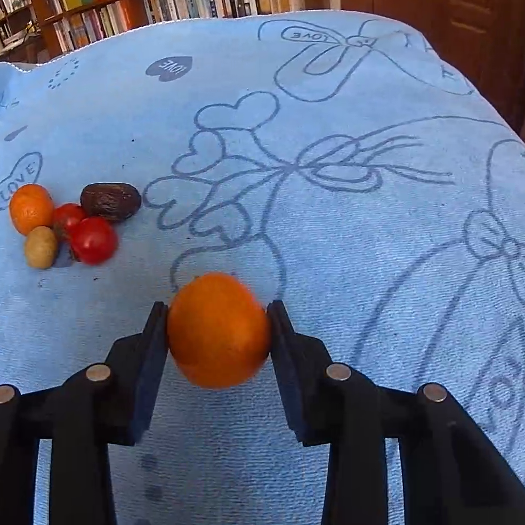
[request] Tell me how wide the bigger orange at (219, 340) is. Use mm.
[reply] 34 millimeters
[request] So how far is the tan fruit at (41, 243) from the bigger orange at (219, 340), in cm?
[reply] 14.5 centimeters
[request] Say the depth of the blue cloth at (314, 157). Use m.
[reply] 0.221 meters
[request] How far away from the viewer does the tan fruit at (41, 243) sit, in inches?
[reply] 7.4 inches
